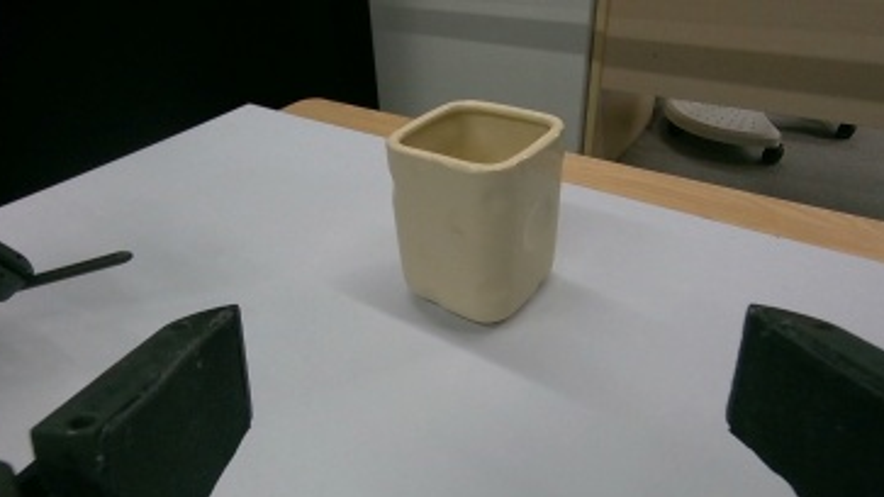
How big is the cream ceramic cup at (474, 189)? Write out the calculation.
Real size ≈ 13.3 cm
Opposite edges: (474, 103), (474, 320)
Size in the image = 320 - 103 = 217 px
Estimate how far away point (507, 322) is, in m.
0.325
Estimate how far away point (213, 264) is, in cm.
39.8
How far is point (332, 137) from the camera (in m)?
0.573
